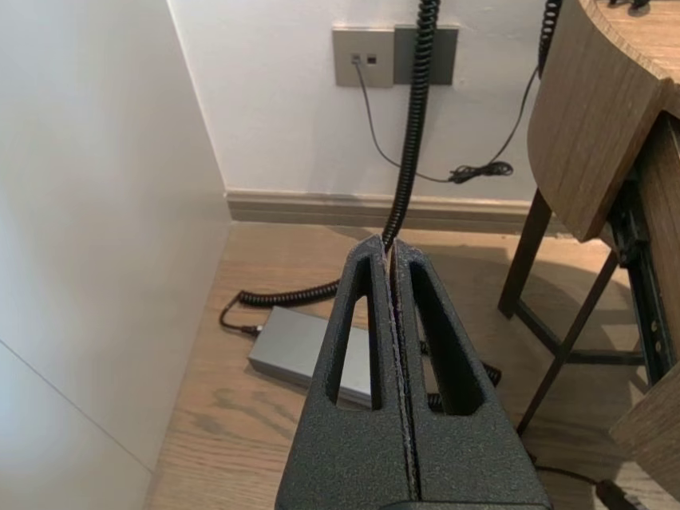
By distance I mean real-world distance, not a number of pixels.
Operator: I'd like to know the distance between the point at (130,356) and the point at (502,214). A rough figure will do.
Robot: 0.68 metres
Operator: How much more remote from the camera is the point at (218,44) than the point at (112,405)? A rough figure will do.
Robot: 0.14 metres
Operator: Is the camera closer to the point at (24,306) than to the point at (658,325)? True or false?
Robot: False
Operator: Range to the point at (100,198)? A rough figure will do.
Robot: 0.60 metres
